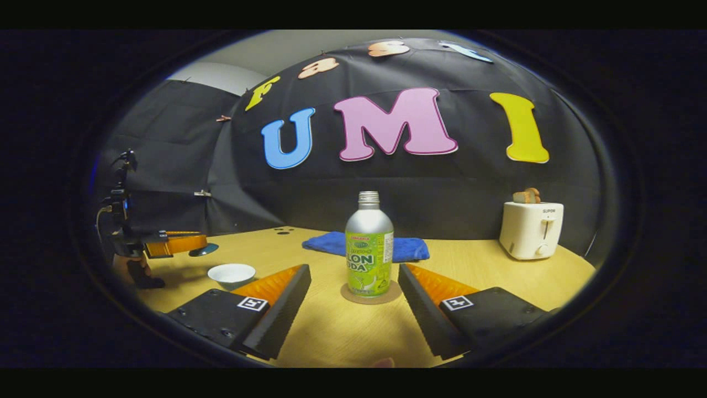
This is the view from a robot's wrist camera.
How far away from the viewer does the round coaster at 372,300 sit? (in inches) -> 9.0
The spot at pixel 496,217 is how far from the camera? (in inches) -> 16.0
What depth would a depth sensor at the camera report for the spot at pixel 367,93? (in inches) -> 18.3
Looking at this photo, what's the depth of the spot at pixel 494,198? (in inches) -> 15.6
How much is the distance from the round coaster at 372,300 to the spot at pixel 336,151? (in inches) -> 19.8
Along the viewing direction, how far away is the spot at pixel 224,217? (in inches) -> 27.3
